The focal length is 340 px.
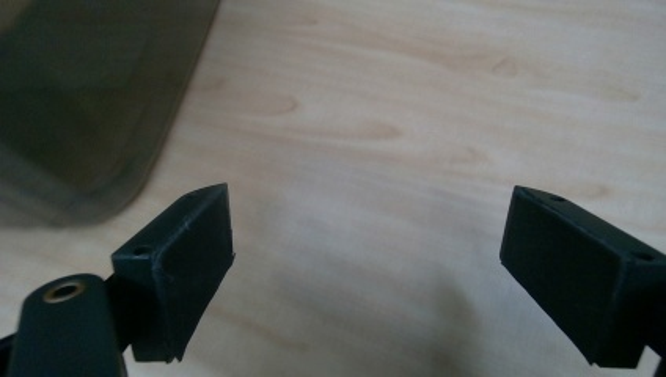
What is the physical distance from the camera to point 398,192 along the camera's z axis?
13.7 centimetres

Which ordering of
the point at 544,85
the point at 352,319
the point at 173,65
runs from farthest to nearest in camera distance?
1. the point at 173,65
2. the point at 544,85
3. the point at 352,319

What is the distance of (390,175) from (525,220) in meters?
0.064

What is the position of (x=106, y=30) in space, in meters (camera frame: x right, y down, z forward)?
(-0.135, -0.094, 0.201)

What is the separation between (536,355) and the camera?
10.5cm

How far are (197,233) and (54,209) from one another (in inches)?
4.30

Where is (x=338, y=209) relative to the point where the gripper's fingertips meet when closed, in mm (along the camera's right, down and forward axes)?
(-6, 2, 22)

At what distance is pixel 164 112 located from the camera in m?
0.165

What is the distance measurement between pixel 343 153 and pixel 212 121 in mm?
64

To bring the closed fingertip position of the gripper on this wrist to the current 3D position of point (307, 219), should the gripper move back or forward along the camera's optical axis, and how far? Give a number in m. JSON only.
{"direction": "forward", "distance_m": 0.020}

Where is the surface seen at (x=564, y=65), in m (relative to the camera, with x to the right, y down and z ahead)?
(0.116, -0.061, 0.169)

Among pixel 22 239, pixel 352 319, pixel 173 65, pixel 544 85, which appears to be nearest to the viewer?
pixel 352 319

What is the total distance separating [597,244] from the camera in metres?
0.063

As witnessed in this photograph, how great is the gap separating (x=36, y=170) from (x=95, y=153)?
0.025m

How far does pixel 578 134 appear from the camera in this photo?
0.147 metres

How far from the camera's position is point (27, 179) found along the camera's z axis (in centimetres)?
14.9

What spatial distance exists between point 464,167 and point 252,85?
0.109 metres

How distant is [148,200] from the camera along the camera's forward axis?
0.461ft

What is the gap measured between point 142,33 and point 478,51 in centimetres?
19.0

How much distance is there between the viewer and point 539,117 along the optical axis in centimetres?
15.3

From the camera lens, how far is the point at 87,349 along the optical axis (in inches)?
1.83

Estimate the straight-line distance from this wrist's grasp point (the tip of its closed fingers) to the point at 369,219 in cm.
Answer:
2.1

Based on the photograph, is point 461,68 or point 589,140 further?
point 461,68

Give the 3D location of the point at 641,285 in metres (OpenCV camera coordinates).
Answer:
(0.053, 0.017, 0.058)

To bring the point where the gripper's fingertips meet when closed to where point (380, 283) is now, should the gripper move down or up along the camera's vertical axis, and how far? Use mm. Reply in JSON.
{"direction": "down", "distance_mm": 27}

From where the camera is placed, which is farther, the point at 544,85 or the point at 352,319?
the point at 544,85

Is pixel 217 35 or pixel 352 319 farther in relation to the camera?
pixel 217 35
